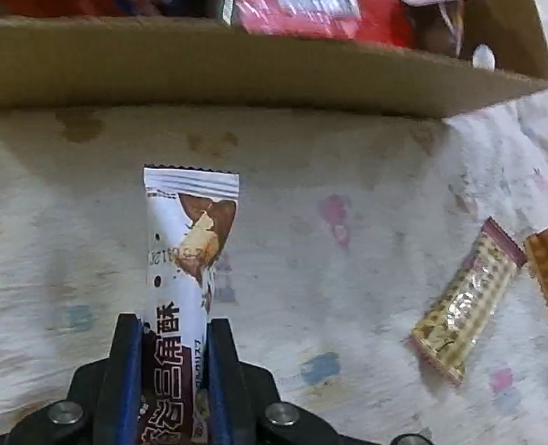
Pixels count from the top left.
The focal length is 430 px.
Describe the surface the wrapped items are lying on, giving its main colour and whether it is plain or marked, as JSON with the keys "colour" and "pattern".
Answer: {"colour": "off-white", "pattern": "marked with coloured patches"}
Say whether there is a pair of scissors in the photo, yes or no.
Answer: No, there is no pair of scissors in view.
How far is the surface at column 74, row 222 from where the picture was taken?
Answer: about 16.2 centimetres
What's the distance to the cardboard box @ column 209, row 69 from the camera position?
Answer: about 15.2 centimetres
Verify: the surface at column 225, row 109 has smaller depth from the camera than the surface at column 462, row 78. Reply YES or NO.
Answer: NO
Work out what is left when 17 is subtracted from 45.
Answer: Subtracting 17 from 45 leaves 28.
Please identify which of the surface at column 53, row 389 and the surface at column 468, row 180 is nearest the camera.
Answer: the surface at column 53, row 389
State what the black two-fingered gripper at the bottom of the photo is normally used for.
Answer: It is normally used for grasping and holding objects so they can be picked up and moved.
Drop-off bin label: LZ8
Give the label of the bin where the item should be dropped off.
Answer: The item should be dropped off in the bin labelled LZ8.
